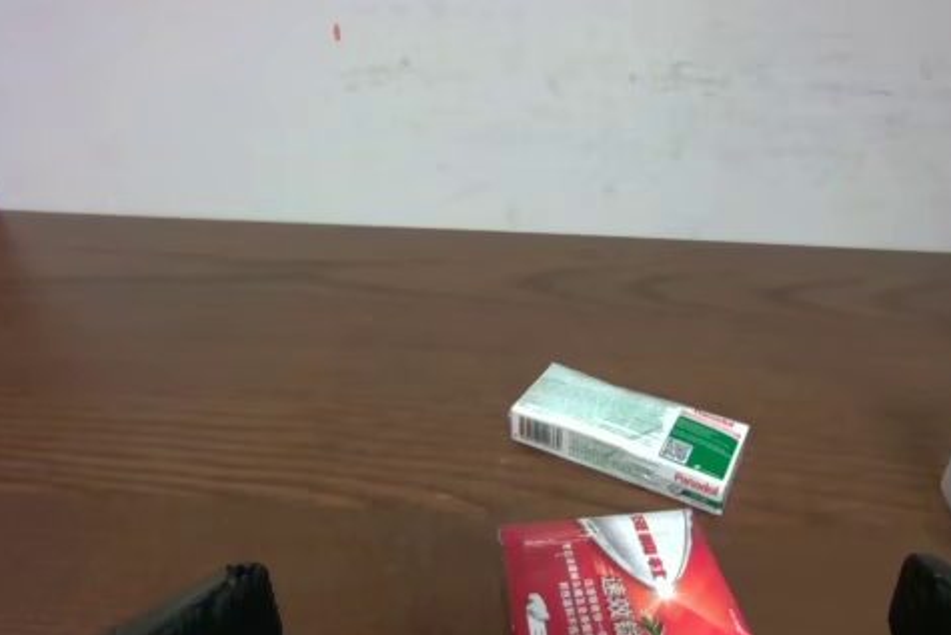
The true width of the white-and-green box near x=647, y=439 is 1.8 inches.
Looking at the white-and-green box near x=647, y=439 and the red box near x=629, y=627, the camera sits closer to the red box.
As the crow flies, the white-and-green box near x=647, y=439 to the red box near x=629, y=627 is 4.5 inches.
The longest side of the white-and-green box near x=647, y=439 is approximately 4.6 inches.
